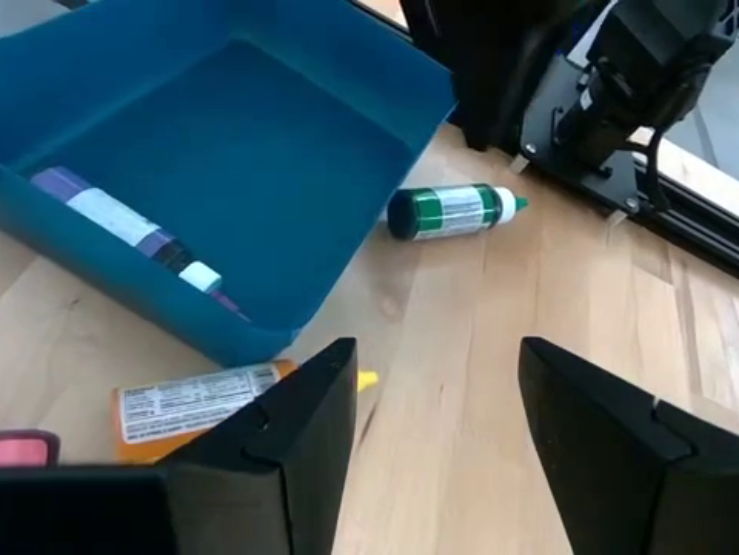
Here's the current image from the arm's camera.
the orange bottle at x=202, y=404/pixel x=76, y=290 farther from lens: Pixel x=76, y=290.
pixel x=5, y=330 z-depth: 9.1 inches.
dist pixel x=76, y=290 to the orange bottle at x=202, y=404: 3.9 inches.
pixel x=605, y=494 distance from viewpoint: 2.8 inches.
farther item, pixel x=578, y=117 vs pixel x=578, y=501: Pixel x=578, y=117.
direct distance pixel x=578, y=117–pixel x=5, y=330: 16.8 inches.
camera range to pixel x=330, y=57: 15.1 inches.
